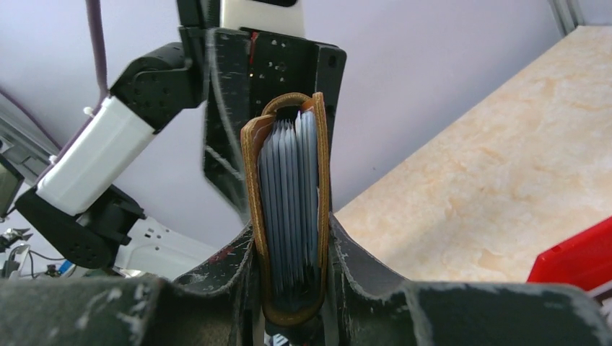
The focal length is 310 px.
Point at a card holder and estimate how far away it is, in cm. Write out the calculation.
Pixel: (289, 309)
Endpoints: (250, 214), (328, 205)
Span in the image = sqrt((328 - 250)^2 + (214 - 205)^2) = 79 px
True span ≈ 2.7 cm
Distance = focal length * true span / span in the image = 310 * 2.7 / 79 = 10.6 cm
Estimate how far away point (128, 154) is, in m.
0.33
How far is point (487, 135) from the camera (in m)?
0.59
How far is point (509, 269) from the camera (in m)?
0.39
